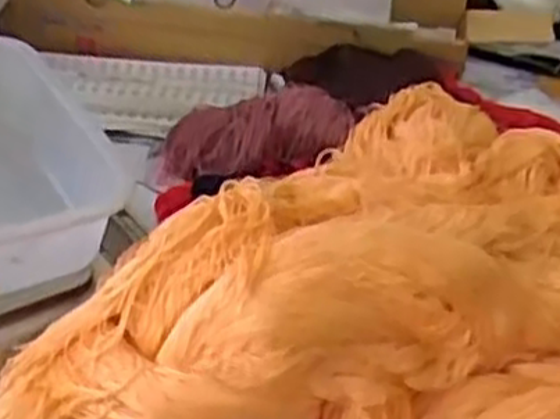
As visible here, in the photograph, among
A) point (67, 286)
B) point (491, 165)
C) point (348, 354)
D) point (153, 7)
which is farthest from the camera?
point (153, 7)

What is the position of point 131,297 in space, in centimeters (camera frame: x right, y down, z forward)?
(-9.4, 5.6, 61.1)

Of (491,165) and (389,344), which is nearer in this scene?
(389,344)

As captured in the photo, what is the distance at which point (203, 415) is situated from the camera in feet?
1.862

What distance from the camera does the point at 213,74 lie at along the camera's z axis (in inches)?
41.77

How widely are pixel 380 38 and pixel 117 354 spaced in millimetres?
554

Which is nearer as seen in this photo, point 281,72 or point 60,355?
point 60,355

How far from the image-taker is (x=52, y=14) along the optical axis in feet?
3.516

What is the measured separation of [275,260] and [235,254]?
0.099 ft

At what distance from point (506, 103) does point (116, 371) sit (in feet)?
1.898

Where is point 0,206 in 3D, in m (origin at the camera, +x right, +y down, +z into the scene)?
(-0.219, -0.003, 0.758)

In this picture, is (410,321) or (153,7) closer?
(410,321)

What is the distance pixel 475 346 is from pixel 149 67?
574 mm

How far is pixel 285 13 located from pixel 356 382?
53.3cm

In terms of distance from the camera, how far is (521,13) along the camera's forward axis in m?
1.222

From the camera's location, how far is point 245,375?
0.559 metres

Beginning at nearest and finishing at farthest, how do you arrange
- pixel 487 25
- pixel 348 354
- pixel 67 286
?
pixel 348 354, pixel 67 286, pixel 487 25

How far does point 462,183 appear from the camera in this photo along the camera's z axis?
0.784 metres

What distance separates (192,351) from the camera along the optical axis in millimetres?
575

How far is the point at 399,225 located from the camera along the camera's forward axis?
62.2 centimetres

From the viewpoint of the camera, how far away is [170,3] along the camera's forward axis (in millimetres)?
1019

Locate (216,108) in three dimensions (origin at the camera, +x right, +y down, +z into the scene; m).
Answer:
(-0.065, -0.103, 0.988)
